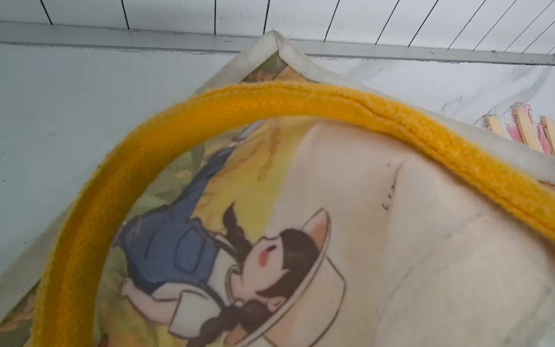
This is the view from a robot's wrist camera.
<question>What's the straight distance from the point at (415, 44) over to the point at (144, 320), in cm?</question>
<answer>My estimate is 47.6 centimetres.</answer>
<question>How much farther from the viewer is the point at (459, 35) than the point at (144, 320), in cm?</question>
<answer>I'd say 33.0 centimetres.</answer>
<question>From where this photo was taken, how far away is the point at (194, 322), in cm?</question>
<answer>About 13.1 centimetres from the camera.</answer>
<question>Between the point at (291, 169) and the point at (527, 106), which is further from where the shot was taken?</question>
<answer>The point at (527, 106) lies farther out.</answer>
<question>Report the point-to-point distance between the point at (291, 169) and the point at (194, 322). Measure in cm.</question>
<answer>About 6.2 centimetres, straight-line.</answer>
